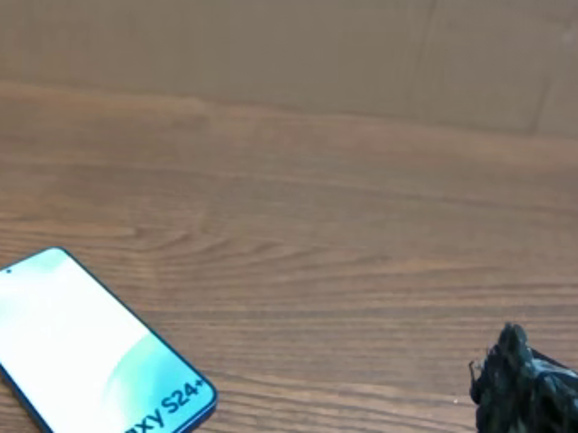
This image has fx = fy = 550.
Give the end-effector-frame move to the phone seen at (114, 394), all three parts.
left 2.2 inches, down 5.7 inches, forward 4.9 inches
